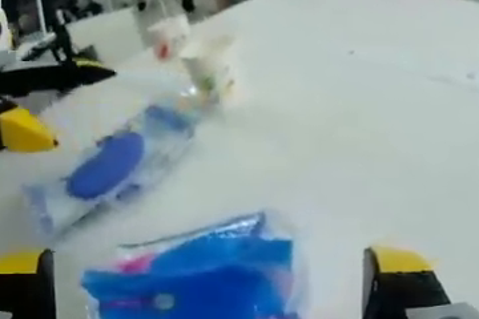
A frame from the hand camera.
The breadth of the cup located at (206, 56) is about 2.2 in.
Of the cup located at (206, 56) and the bottle located at (165, 25), nearest the camera position is the cup.
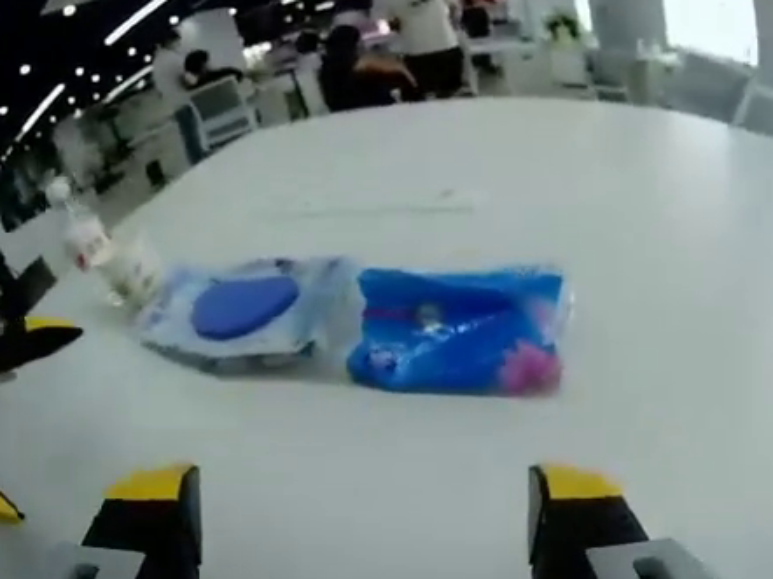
The breadth of the bright blue packet located at (441, 333) is about 2.8 in.
Of the blue disc located at (231, 308) and the bright blue packet located at (441, 333), nearest the camera position is the bright blue packet.
